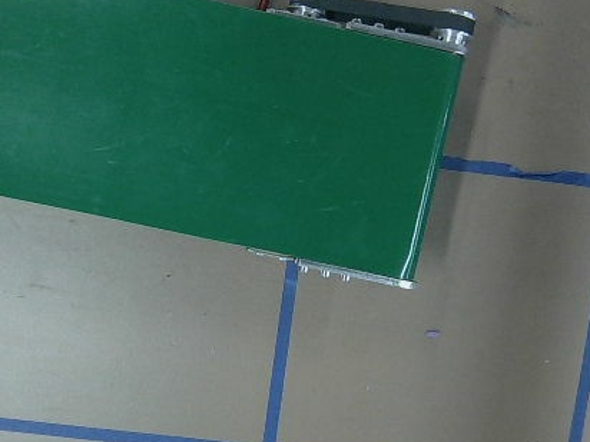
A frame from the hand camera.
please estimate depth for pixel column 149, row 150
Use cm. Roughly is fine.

42

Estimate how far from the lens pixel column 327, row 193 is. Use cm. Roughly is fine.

43

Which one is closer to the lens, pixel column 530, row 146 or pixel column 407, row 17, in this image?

pixel column 407, row 17

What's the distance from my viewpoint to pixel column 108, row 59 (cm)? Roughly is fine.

42

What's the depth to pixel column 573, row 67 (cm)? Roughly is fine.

50

